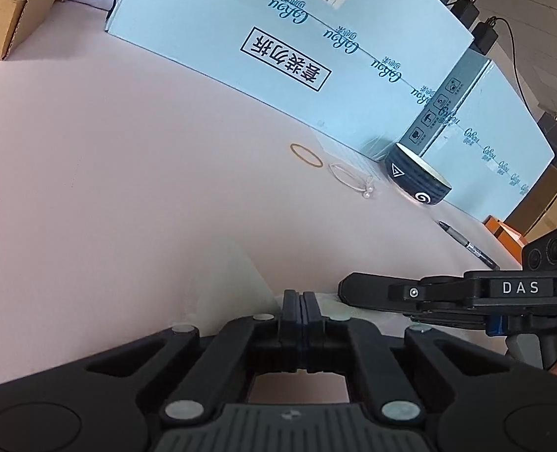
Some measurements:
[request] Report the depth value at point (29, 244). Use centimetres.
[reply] about 11.9 centimetres
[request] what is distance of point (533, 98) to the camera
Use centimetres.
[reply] about 488.7 centimetres
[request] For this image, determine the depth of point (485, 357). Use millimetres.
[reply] about 78 millimetres
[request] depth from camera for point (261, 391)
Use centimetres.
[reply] about 13.0 centimetres
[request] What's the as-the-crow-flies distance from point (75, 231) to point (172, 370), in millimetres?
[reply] about 91 millimetres
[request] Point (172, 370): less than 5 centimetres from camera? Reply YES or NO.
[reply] NO
